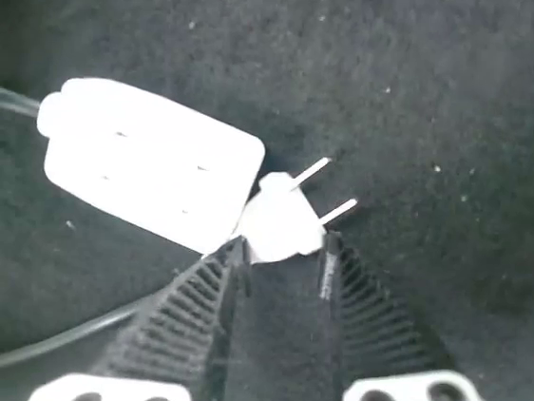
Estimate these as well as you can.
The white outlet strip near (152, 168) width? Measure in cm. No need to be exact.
3 centimeters

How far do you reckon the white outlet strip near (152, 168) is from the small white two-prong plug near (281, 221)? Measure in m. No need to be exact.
0.04 meters

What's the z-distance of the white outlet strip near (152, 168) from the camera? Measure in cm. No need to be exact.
11 centimeters

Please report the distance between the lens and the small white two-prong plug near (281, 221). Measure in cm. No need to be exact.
12 centimeters

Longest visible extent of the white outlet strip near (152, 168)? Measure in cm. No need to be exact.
6 centimeters

